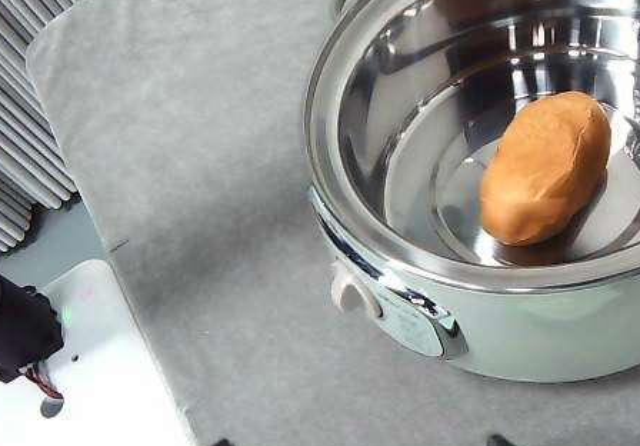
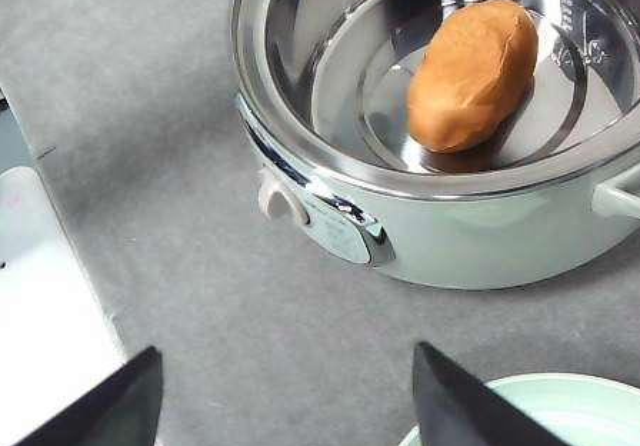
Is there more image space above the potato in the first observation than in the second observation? yes
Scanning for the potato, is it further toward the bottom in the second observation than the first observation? no
